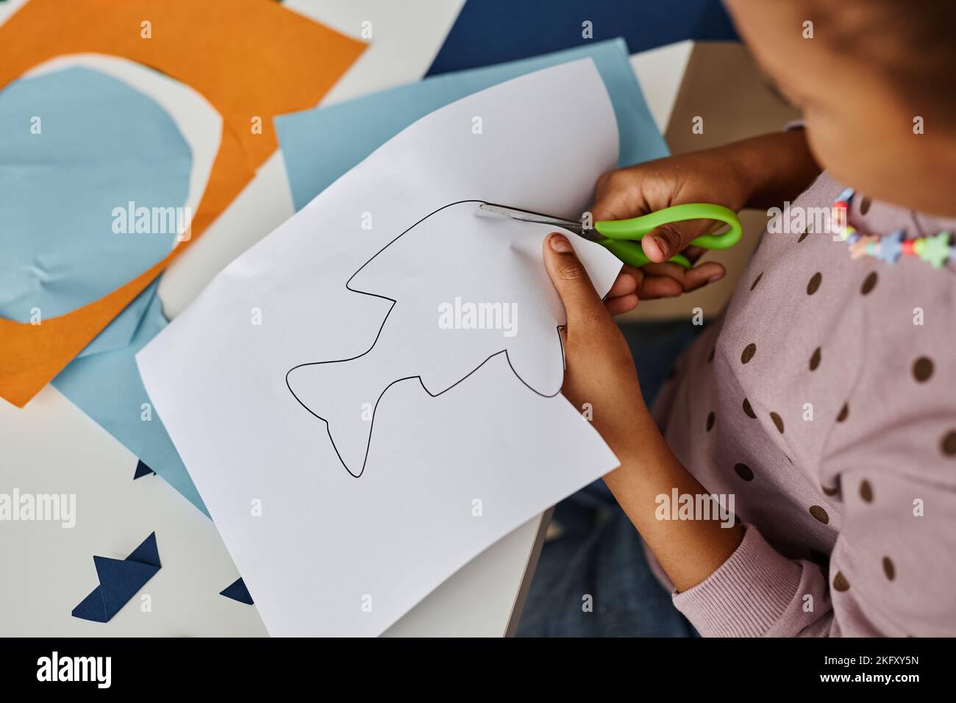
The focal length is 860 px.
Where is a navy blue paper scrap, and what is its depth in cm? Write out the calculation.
Location: (118, 582)
Endpoints: (82, 619), (155, 533)
Size in the image = √((155 - 82)² + (619 - 533)²) = 113 px
True size ≈ 5.3 cm
Depth = focal length · true size / size in the image = 860 · 5.3 / 113 = 40.3 cm
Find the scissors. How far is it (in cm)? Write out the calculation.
Location: (637, 228)
Endpoints: (478, 207), (740, 232)
Size in the image = √((740 - 478)² + (232 - 207)²) = 263 px
True size ≈ 13.3 cm
Depth = focal length · true size / size in the image = 860 · 13.3 / 263 = 43.5 cm
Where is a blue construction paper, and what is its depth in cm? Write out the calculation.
Location: (412, 102)
Endpoints: (280, 143), (639, 88)
Size in the image = √((639 - 280)² + (143 - 88)²) = 363 px
True size ≈ 19.8 cm
Depth = focal length · true size / size in the image = 860 · 19.8 / 363 = 46.9 cm
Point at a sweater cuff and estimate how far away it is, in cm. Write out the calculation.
Location: (743, 591)
Endpoints: (692, 623), (792, 560)
Size in the image = √((792 - 692)² + (623 - 560)²) = 118 px
True size ≈ 5.7 cm
Depth = focal length · true size / size in the image = 860 · 5.7 / 118 = 41.5 cm
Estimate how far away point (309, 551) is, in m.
0.385
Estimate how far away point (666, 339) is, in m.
0.606
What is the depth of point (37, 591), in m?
0.406
